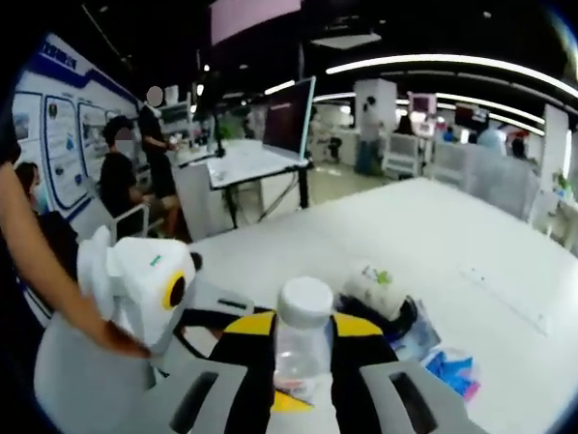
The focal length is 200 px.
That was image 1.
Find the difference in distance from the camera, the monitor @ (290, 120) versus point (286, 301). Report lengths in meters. The monitor @ (290, 120) is 0.466m farther back.
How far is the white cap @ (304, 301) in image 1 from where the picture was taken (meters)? 0.105m from the camera.
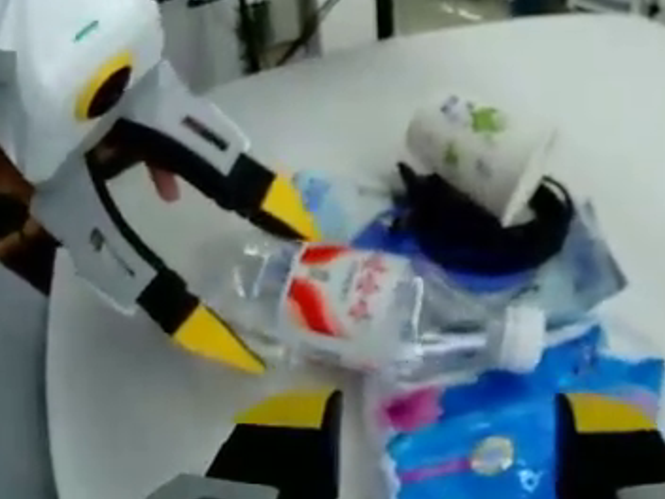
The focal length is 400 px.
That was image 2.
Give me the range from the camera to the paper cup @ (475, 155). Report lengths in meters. About 0.213m.
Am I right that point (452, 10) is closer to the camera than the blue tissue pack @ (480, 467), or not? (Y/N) N.
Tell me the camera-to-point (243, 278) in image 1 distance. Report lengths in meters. It's roughly 0.372m from the lens.
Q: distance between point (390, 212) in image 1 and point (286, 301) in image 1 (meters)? Around 0.557m.
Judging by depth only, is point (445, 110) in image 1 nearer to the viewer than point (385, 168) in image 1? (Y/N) N.
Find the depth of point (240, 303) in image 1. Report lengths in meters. Around 0.171m.
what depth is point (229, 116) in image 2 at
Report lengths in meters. 0.437m, roughly.
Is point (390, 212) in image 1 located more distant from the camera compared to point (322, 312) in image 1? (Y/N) Y.
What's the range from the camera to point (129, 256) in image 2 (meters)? 0.156m from the camera.
